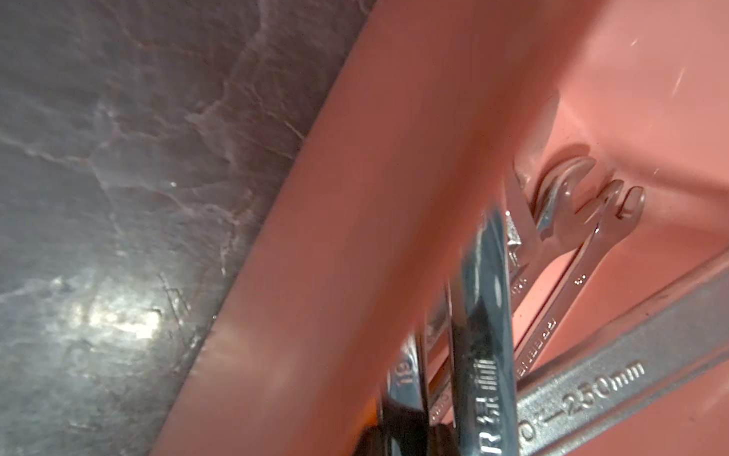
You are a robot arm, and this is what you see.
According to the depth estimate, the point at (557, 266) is 5.3 inches from the camera.
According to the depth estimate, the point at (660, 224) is 5.1 inches from the camera.
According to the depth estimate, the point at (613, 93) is 4.2 inches from the camera.
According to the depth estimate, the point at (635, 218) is 5.3 inches from the camera.
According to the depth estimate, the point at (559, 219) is 5.0 inches from the camera.
